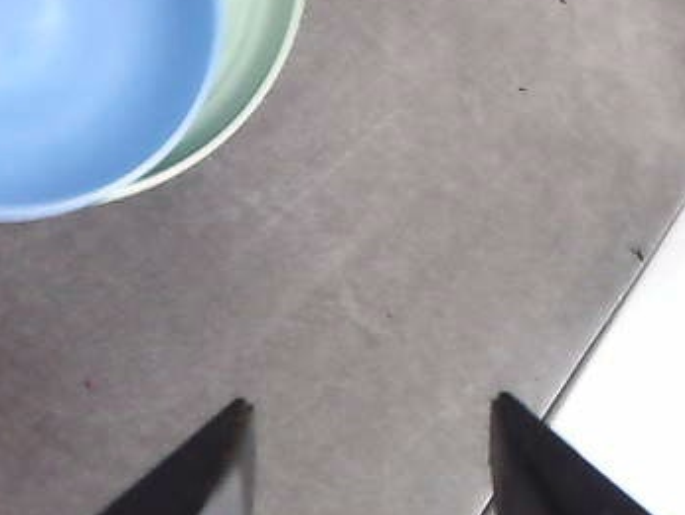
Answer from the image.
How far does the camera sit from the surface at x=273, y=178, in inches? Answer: The depth is 15.5 in.
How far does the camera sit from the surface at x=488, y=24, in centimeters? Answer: The surface at x=488, y=24 sits about 48.5 cm away.
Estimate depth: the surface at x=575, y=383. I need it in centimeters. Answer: 41.3 cm or so.
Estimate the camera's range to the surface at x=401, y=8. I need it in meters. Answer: The surface at x=401, y=8 sits about 0.463 m away.
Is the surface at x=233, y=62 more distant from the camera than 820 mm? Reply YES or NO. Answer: NO
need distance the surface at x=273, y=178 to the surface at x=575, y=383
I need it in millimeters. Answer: Roughly 167 mm in a straight line.
